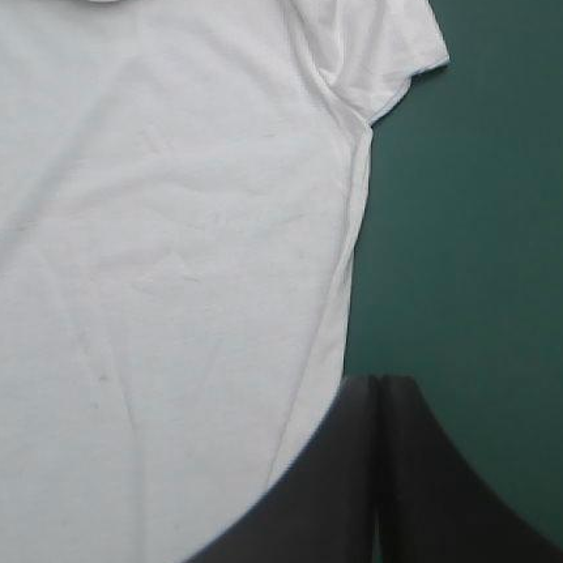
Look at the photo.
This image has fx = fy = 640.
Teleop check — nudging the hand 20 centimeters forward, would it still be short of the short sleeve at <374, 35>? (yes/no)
Yes.

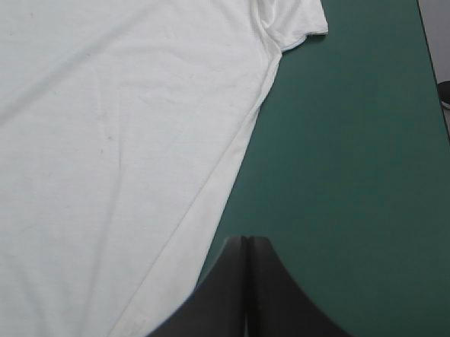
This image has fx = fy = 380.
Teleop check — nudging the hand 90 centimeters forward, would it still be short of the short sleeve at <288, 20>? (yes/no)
No.

